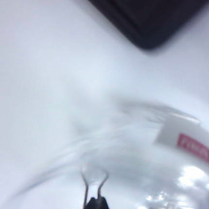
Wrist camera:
(1) What's the lateral misalignment of the clip @ <95, 182> relative to the jaws?
Solution: In the left-right direction, the clip @ <95, 182> is displaced from the claw by 0.008 meters to the left.
(2) What's the lateral misalignment of the box @ <189, 164> relative to the jaws?
Solution: In the left-right direction, the box @ <189, 164> is displaced from the claw by 0.046 meters to the right.
(3) What depth does the camera see the box @ <189, 164> at?
Solution: The camera is separated from the box @ <189, 164> by 0.120 meters.
